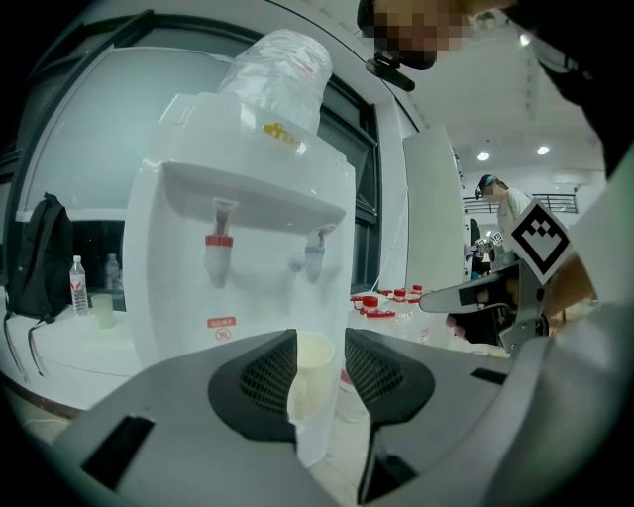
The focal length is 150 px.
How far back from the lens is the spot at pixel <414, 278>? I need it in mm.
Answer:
The camera is 989 mm from the spot at pixel <414, 278>.
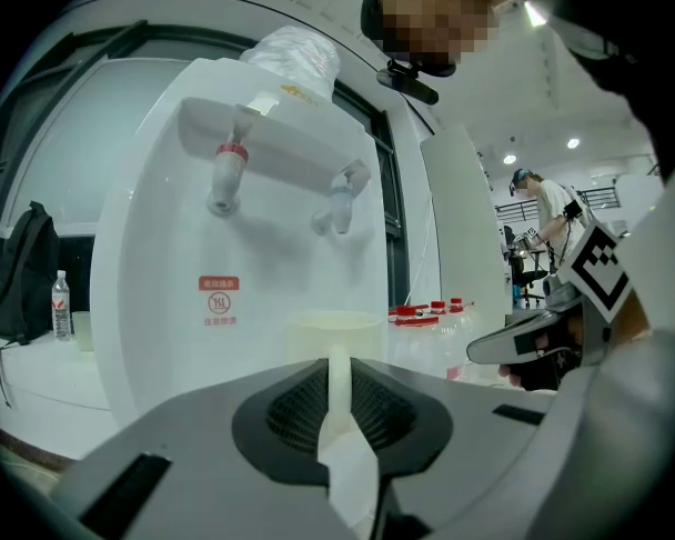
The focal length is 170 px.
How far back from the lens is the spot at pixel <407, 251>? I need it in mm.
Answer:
The camera is 1198 mm from the spot at pixel <407, 251>.
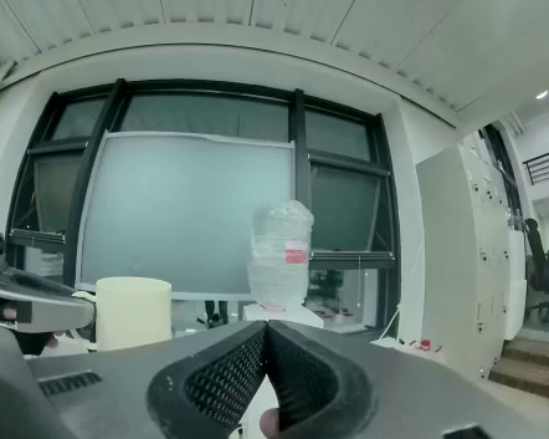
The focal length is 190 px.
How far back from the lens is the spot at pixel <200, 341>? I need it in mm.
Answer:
The camera is 73 mm from the spot at pixel <200, 341>.
